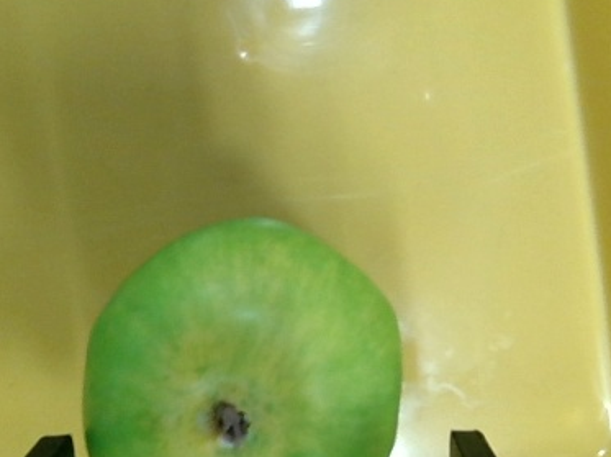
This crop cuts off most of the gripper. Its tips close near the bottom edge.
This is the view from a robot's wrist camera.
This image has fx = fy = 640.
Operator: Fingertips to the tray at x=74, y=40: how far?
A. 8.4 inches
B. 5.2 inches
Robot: B. 5.2 inches
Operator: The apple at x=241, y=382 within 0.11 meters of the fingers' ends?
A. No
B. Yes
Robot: B. Yes
